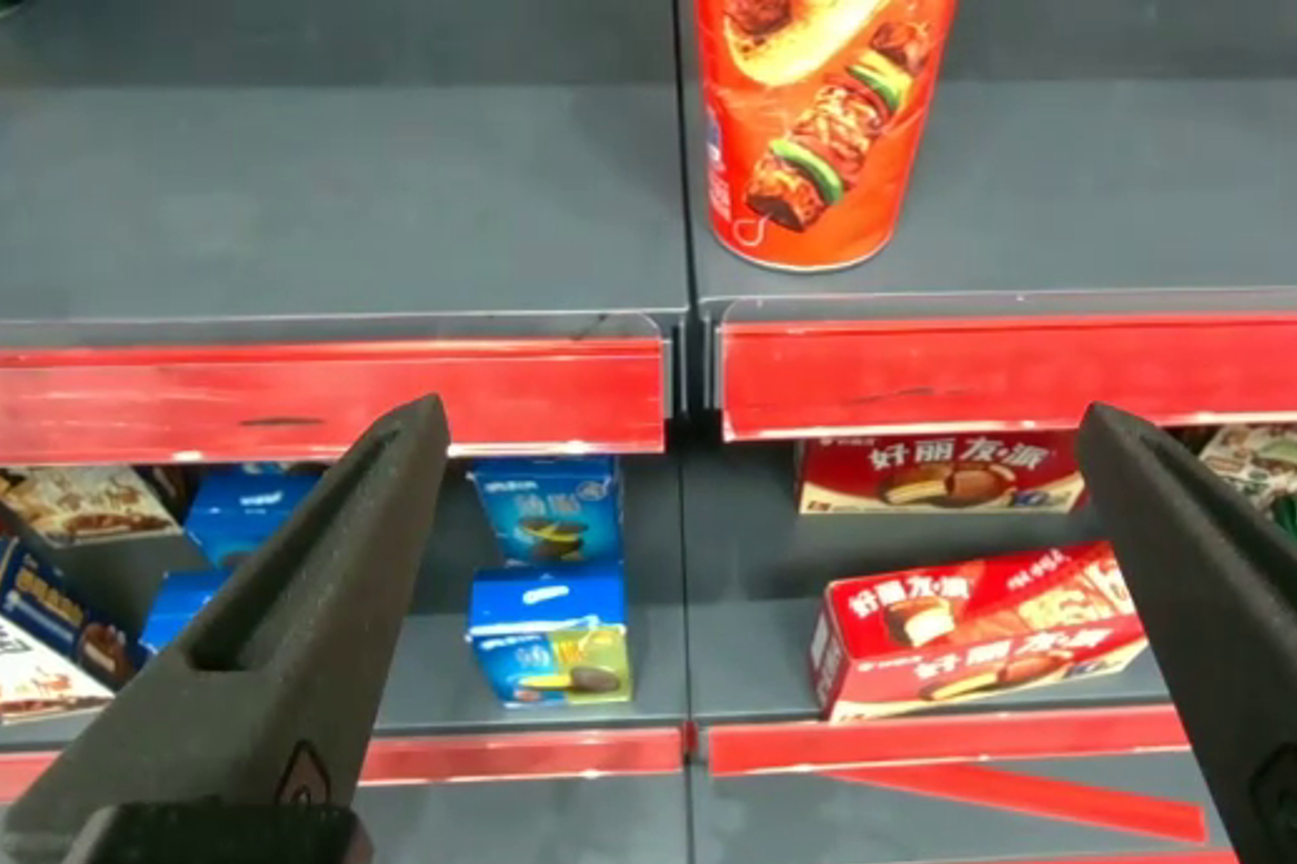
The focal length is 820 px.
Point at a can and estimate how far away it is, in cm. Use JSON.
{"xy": [822, 66], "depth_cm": 22.0}
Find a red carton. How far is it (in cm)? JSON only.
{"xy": [972, 629], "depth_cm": 51.5}
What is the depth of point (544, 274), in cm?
27.3
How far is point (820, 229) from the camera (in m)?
0.256
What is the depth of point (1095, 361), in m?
0.270
